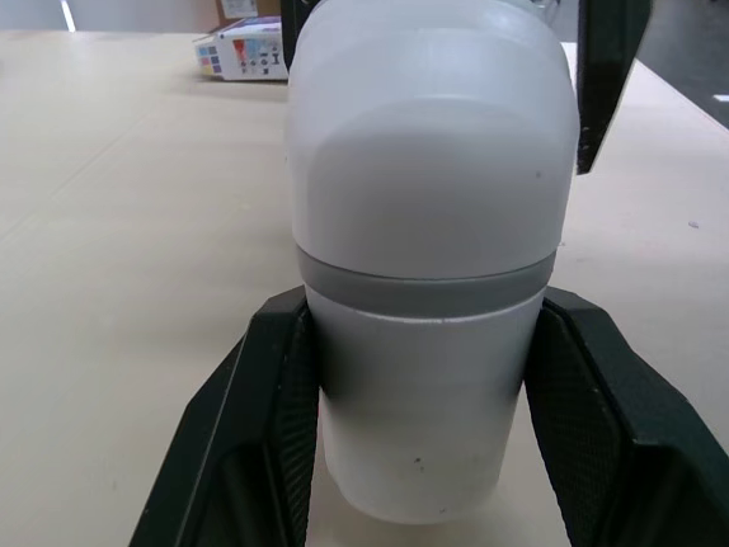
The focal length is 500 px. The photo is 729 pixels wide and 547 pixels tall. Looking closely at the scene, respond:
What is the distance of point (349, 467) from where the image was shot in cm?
9.3

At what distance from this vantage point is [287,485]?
6.5 cm

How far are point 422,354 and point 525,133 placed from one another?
0.03m

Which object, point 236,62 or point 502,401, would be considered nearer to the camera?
point 502,401

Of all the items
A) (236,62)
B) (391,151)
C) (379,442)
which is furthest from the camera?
(236,62)

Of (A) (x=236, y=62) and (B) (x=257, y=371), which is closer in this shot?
(B) (x=257, y=371)

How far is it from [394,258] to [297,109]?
0.085ft

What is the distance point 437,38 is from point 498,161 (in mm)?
18

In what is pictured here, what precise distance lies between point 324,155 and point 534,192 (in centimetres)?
2.8

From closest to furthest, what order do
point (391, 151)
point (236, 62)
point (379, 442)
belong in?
point (391, 151), point (379, 442), point (236, 62)

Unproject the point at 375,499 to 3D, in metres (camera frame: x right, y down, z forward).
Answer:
(0.002, 0.042, 0.093)

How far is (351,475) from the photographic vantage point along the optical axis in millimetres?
94

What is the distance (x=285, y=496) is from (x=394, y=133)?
0.05m

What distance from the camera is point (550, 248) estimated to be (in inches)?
2.85

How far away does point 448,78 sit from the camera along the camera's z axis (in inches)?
2.47

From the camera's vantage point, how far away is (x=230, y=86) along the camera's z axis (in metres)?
0.44

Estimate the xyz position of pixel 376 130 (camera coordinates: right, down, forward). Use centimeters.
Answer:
(0.2, -1.8, 6.2)

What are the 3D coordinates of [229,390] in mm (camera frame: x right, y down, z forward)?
(-18, 15, 66)

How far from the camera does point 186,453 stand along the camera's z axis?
6.1 centimetres

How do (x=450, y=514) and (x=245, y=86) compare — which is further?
(x=245, y=86)

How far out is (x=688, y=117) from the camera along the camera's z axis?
36.9 cm

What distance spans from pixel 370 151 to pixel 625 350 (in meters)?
0.04

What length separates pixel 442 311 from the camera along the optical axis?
2.71 inches
